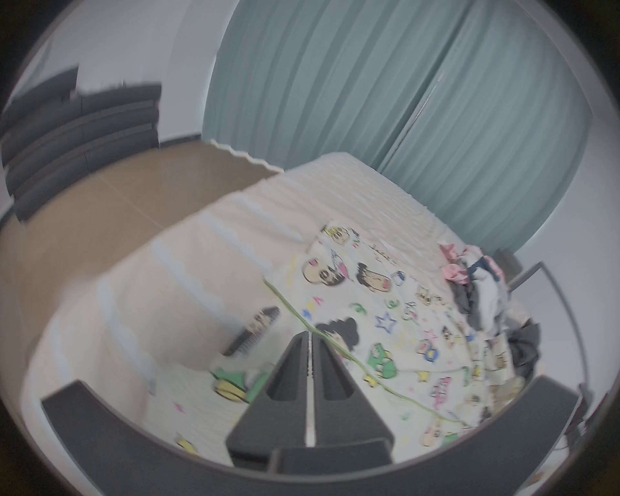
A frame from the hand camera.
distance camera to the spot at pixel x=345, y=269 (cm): 24
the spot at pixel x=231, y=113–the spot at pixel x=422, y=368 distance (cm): 182
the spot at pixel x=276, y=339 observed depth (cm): 14
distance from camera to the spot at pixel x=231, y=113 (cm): 112
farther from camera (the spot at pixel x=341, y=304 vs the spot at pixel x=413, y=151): spot at pixel x=413, y=151
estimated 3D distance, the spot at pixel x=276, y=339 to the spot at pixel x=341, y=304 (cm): 8
